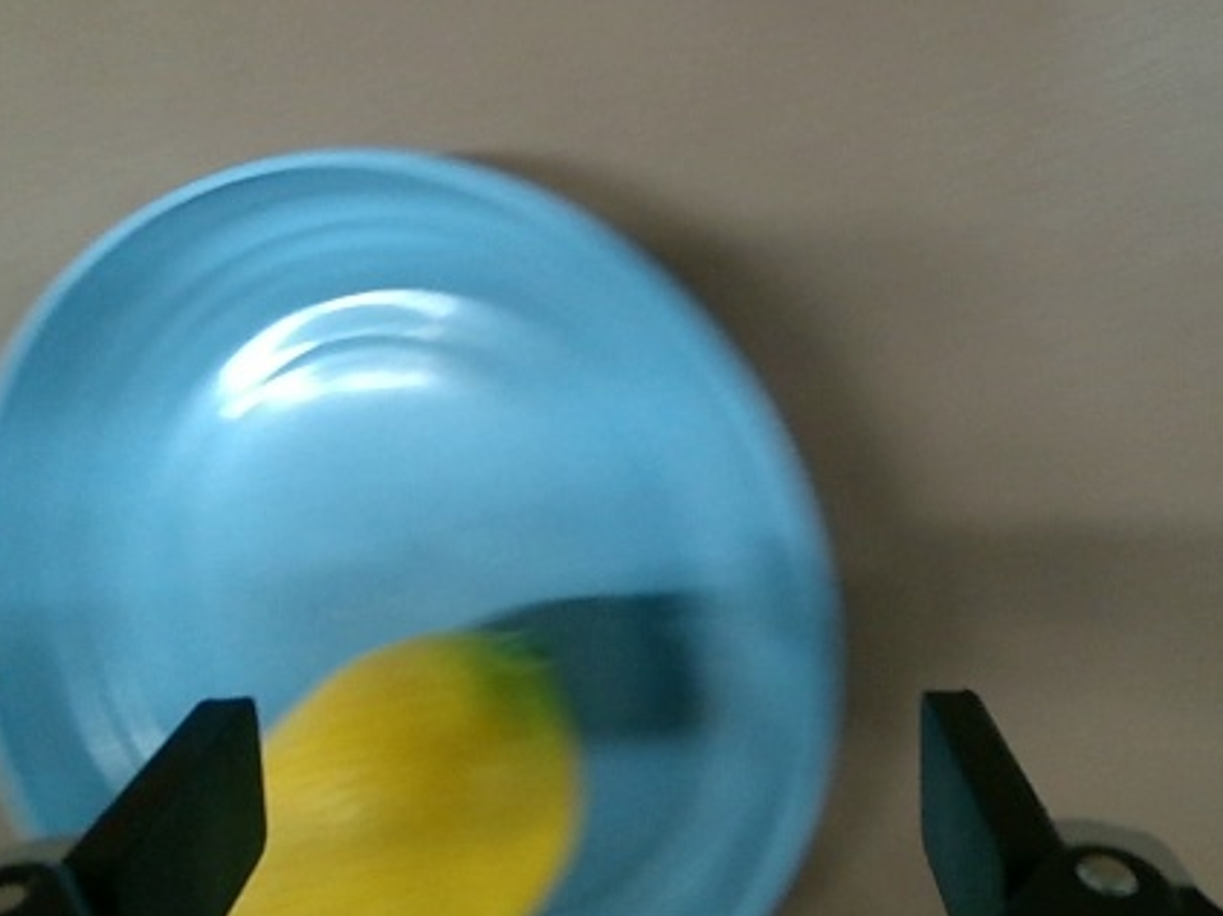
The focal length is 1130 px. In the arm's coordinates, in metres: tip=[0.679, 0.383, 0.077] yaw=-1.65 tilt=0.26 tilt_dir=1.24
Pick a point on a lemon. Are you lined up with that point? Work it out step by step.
Lemon: pixel (401, 818)
Where the gripper would land: (691, 581)
Error right in the image ≈ -0.040 m
Error up in the image ≈ -0.030 m
Image right, in the arm's axes = (cos(yaw), sin(yaw)) = (cos(-1.65), sin(-1.65)) = (-0.079, -0.997)
Image up, in the arm's axes = (-sin(yaw), cos(yaw)) = (0.997, -0.079)
Move = error right * image right + error up * image up = -0.040 * (-0.079, -0.997) + (-0.030) * (0.997, -0.079) = (-0.027, 0.042) m
New position = tip + move = (0.679, 0.383) + (-0.027, 0.042) = (0.652, 0.425) m
Length of the move = sqrt((-0.027)^2 + 0.042^2) = 0.050 m
Lined up (within 0.02 m)? 0.050 >= 0.02, so no
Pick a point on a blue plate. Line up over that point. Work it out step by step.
Blue plate: pixel (314, 442)
Where the gripper would land: (691, 581)
Error right in the image ≈ -0.086 m
Error up in the image ≈ 0.024 m
Image right, in the arm's axes = (cos(yaw), sin(yaw)) = (cos(-1.65), sin(-1.65)) = (-0.079, -0.997)
Image up, in the arm's axes = (-sin(yaw), cos(yaw)) = (0.997, -0.079)
Move = error right * image right + error up * image up = -0.086 * (-0.079, -0.997) + 0.024 * (0.997, -0.079) = (0.031, 0.084) m
New position = tip + move = (0.679, 0.383) + (0.031, 0.084) = (0.710, 0.467) m
Length of the move = sqrt(0.031^2 + 0.084^2) = 0.090 m
Lined up to begin with (within 0.02 m)? 0.090 >= 0.02, so no
